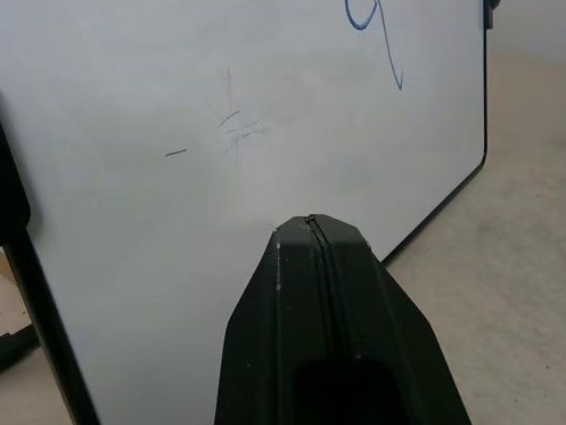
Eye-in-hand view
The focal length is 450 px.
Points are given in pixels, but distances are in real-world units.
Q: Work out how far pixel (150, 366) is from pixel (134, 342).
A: roughly 1.0 cm
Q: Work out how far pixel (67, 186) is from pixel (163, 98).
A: roughly 3.5 cm
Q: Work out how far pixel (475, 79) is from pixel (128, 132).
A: roughly 26.2 cm
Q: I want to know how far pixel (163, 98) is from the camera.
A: Looks like 12.1 cm.
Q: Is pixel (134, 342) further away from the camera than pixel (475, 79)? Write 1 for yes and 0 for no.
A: 0
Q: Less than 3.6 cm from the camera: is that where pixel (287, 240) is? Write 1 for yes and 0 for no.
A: 0
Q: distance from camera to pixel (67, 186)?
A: Approximately 10.5 cm.
